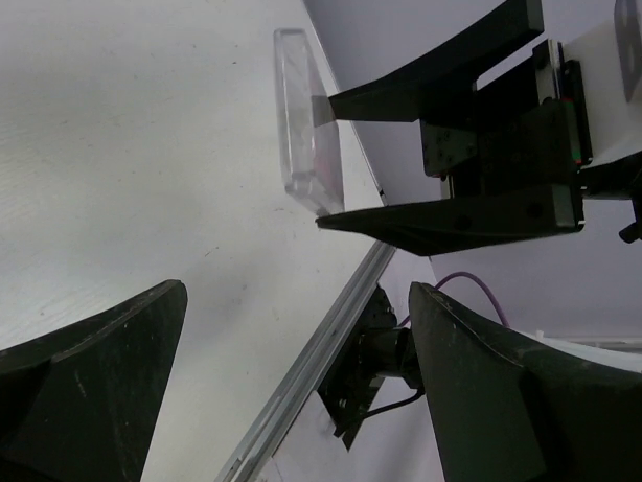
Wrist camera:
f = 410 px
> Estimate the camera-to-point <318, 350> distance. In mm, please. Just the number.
478
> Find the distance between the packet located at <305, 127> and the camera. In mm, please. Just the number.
175
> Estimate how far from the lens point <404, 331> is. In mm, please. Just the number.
509
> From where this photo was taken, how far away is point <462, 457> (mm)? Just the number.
97
